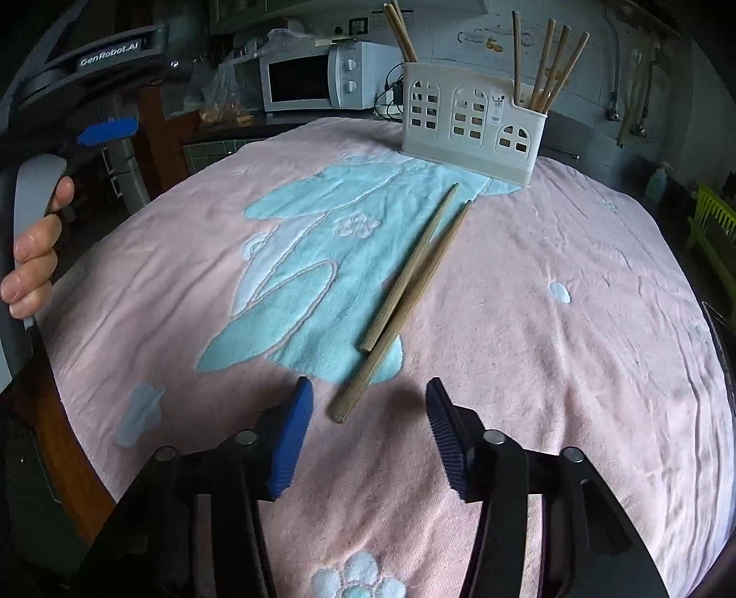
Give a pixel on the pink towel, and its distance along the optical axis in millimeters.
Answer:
(576, 322), 157 millimeters

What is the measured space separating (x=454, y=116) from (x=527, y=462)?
14.78 inches

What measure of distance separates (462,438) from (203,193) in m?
0.375

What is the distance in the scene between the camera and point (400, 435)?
0.386 feet

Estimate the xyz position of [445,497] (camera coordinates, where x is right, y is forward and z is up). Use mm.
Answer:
(33, 98, -77)

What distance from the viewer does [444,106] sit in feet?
0.929

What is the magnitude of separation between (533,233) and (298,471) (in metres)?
0.264

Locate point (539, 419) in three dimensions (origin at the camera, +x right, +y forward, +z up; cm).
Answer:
(8.8, 11.7, -5.4)

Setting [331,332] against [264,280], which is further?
[264,280]

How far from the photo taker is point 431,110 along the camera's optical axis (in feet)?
0.976

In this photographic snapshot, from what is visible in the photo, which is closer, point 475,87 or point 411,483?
point 411,483

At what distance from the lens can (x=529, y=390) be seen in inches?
5.06

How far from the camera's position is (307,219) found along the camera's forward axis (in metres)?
0.238

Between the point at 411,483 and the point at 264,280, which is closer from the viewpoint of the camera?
the point at 411,483

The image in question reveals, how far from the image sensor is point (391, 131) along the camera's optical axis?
47.3 cm

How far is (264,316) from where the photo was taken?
165 millimetres

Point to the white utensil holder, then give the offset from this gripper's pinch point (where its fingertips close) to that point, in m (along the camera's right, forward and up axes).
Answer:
[469, 122], offset (0.129, 0.154, 0.278)

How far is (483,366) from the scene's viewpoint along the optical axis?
140 millimetres

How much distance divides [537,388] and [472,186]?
0.814 feet
